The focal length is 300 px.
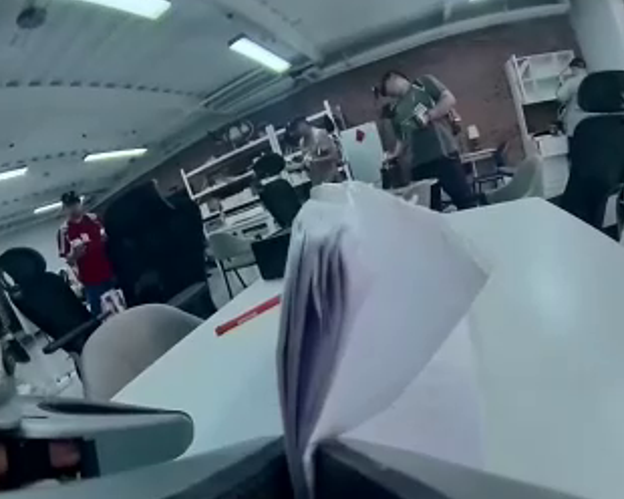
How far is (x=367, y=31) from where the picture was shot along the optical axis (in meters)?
3.751

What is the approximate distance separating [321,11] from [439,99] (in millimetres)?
2040

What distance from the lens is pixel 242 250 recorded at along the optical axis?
8.779 feet

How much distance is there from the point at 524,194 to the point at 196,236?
1.320 m

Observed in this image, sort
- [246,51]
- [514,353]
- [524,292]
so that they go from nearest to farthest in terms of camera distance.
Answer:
[514,353] → [524,292] → [246,51]

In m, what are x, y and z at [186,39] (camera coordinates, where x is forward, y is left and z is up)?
(2.777, 1.286, 2.228)

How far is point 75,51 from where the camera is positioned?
83.43 inches

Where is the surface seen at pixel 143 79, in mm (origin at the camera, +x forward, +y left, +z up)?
(3208, 1989, 2094)

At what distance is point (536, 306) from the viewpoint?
0.233 meters

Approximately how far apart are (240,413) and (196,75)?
4.453m

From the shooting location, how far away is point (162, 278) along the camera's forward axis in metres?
1.132

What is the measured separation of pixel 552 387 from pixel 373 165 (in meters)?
4.217

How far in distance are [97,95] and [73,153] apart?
1.748 meters

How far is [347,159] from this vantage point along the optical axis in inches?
165.80

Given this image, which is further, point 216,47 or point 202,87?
point 202,87

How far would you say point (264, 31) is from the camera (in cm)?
315.0

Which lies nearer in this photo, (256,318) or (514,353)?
(514,353)

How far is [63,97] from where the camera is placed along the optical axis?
8.703 feet

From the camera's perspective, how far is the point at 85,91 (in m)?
2.785

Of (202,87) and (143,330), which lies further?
(202,87)

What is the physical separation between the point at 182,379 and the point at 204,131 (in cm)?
519.3

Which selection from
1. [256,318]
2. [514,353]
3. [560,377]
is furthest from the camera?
[256,318]

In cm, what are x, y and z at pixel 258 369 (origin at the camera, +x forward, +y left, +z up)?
(28.4, 5.3, -11.8)
